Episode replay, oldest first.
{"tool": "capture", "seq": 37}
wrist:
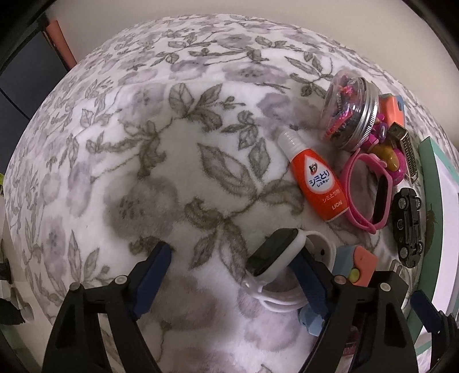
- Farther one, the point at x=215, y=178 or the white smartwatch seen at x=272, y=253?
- the point at x=215, y=178
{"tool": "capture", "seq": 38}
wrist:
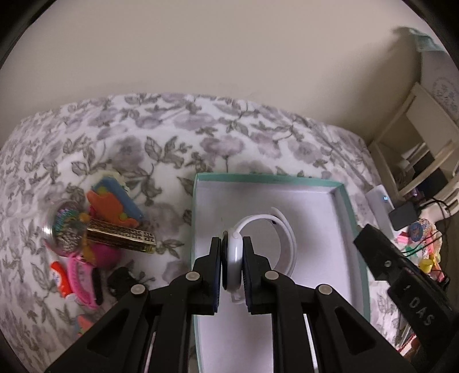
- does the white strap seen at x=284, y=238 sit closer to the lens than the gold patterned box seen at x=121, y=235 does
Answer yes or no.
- yes
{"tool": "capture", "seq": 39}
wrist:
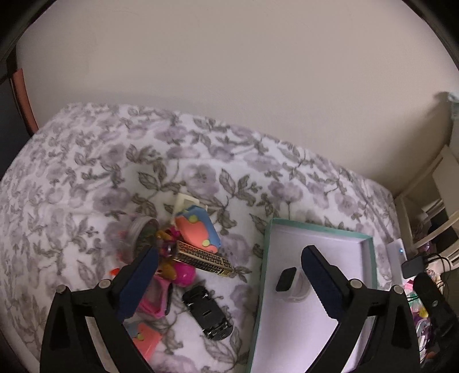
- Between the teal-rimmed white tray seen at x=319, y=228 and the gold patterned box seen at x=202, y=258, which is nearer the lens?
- the gold patterned box
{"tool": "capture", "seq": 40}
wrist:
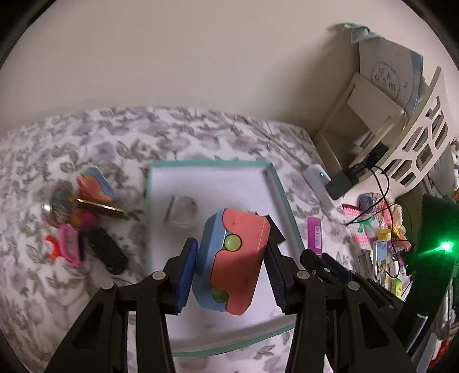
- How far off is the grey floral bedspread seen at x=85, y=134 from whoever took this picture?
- ~308 mm
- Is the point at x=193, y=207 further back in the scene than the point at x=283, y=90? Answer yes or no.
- no
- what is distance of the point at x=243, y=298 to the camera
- ~100 mm
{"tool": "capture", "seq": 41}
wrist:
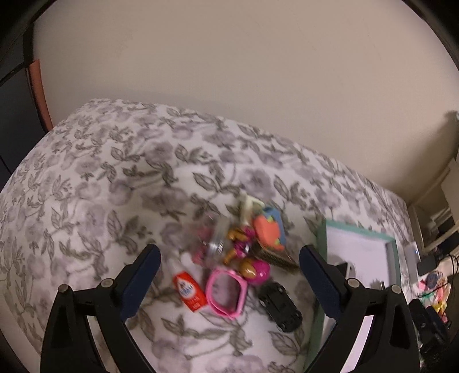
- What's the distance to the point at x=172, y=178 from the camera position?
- ~303 mm
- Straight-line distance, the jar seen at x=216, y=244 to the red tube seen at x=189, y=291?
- ~71 mm
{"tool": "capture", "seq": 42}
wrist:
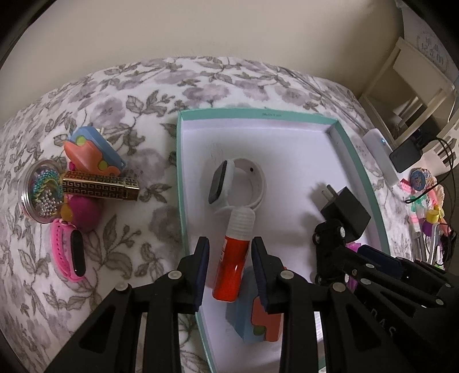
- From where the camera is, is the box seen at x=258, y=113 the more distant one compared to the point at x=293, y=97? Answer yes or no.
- no
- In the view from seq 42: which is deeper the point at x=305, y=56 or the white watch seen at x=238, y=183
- the point at x=305, y=56
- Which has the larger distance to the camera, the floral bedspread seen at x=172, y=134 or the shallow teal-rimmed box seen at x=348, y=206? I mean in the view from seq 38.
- the floral bedspread
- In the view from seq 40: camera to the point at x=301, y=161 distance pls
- ~420 mm
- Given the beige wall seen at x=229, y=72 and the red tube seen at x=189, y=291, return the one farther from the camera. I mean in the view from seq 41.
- the beige wall
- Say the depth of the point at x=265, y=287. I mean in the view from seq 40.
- ~240 mm
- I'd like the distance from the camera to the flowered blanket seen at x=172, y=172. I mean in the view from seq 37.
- ~135 mm
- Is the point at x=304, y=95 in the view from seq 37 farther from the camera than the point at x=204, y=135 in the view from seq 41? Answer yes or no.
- no
